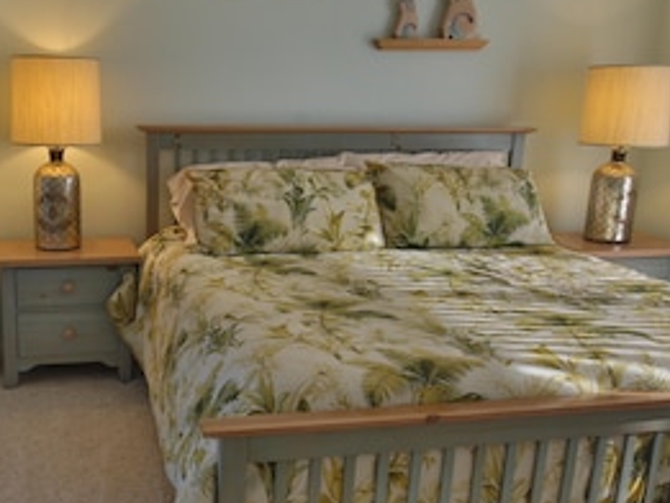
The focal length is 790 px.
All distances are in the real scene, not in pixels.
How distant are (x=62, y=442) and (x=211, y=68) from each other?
1.87 meters

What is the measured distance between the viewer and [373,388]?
1909 millimetres

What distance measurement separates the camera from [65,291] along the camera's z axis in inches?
127

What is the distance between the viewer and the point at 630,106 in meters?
3.97

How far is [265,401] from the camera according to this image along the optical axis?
1835 millimetres

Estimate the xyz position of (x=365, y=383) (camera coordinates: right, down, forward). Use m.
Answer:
(0.06, 0.31, 1.91)

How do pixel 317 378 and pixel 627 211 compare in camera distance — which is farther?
pixel 627 211

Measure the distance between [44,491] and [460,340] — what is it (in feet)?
4.58

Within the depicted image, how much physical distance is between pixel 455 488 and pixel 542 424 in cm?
26

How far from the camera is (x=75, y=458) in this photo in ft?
8.80

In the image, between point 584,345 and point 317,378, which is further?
point 584,345

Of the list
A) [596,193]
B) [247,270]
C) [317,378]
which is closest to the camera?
[317,378]

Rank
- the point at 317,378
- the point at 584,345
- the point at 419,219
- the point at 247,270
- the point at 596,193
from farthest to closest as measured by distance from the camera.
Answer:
1. the point at 596,193
2. the point at 419,219
3. the point at 247,270
4. the point at 584,345
5. the point at 317,378

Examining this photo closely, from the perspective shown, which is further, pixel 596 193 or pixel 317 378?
pixel 596 193

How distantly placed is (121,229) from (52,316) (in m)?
0.63

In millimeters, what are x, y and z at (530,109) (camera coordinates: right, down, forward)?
(956, -725, 4338)

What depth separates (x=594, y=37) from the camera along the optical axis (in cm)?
439

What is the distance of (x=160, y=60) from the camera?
361 cm

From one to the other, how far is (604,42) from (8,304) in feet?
10.7

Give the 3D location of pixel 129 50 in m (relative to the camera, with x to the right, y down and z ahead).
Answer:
(-0.95, -0.93, 3.55)

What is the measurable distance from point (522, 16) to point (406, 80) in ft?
2.19

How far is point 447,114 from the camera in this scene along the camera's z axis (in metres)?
4.18

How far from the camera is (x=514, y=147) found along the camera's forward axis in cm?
421
